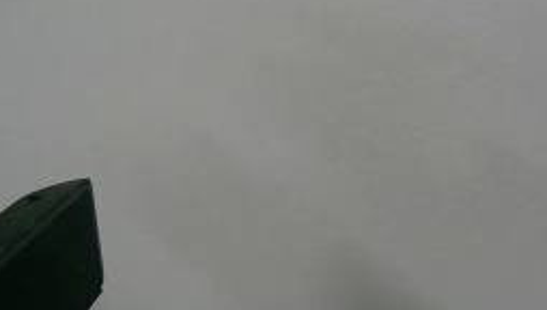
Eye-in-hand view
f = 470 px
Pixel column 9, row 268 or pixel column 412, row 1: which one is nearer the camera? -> Pixel column 9, row 268
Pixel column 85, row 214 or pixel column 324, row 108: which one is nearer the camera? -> Pixel column 85, row 214
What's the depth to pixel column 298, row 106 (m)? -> 0.186 m
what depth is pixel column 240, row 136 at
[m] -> 0.182 m
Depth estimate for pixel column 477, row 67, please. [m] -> 0.186 m
